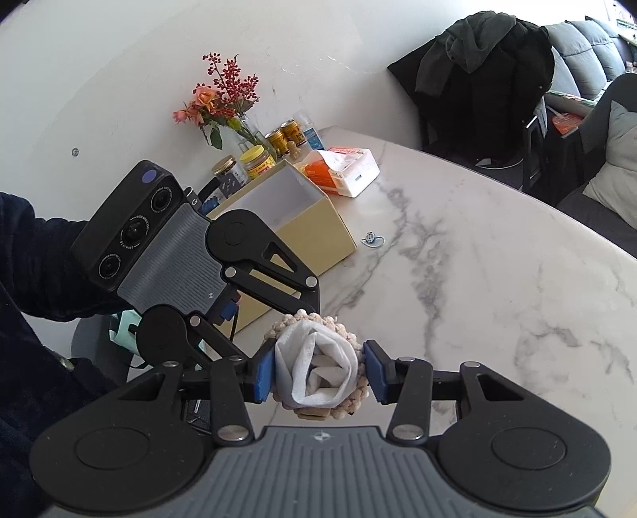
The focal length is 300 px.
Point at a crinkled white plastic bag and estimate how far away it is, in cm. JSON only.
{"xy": [317, 364], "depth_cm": 13.3}
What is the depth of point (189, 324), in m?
0.17
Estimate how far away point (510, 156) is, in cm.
84.9
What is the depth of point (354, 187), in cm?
58.2
